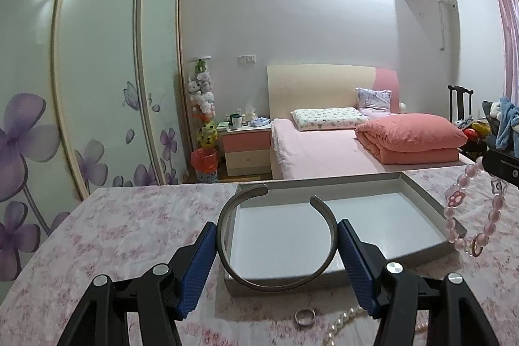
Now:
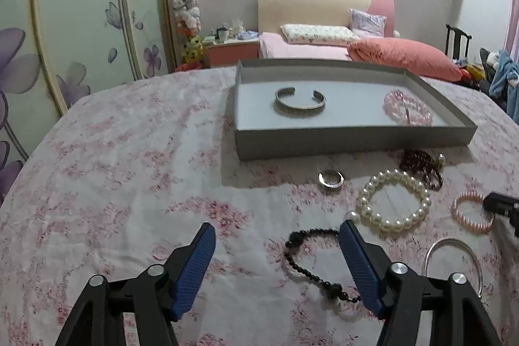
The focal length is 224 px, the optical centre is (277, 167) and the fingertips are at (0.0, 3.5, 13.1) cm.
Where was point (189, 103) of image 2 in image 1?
[193, 227]
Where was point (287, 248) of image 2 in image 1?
out of view
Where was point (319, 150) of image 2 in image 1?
[300, 289]
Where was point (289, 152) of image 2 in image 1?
[272, 293]
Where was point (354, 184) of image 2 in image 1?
[326, 319]
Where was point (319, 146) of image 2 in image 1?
[298, 288]
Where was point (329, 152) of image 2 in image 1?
[309, 289]
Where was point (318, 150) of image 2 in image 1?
[299, 289]
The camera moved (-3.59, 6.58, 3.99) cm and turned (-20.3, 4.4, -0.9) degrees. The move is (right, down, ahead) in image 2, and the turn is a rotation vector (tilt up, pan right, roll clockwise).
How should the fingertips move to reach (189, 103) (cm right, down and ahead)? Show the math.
Match in image 1: (193, 227)
Lens distortion: too large to triangulate
Depth by eye ~ 29.1 cm
Right of the camera ~ -12.6 cm
Down from the camera ~ -9.2 cm
From the fingertips = (right, down, depth) - fingertips = (-12.6, -9.2, 29.1) - (0.0, 3.5, 13.1) = (-12.6, -12.7, 16.0) cm
Between the fingers? no
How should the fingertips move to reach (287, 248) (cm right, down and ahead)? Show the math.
Match in image 1: out of view, so can't triangulate
Depth by eye ~ 14.3 cm
Right of the camera ~ 0.7 cm
Down from the camera ~ 5.4 cm
From the fingertips = (right, down, depth) - fingertips = (0.7, 5.4, 14.3) - (0.0, 3.5, 13.1) = (0.7, 1.9, 1.2) cm
Between the fingers? no
